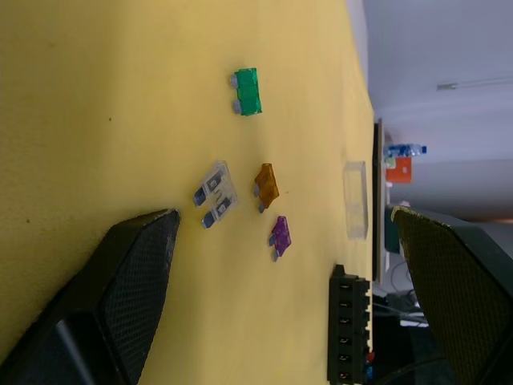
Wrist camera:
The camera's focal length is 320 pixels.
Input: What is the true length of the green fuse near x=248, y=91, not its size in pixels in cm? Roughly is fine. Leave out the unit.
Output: 2
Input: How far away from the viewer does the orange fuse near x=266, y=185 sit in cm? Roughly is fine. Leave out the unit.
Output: 15
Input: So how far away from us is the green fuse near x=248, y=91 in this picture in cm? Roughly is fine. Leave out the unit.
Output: 13
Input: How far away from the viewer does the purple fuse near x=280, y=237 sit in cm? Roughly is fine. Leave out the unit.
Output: 17
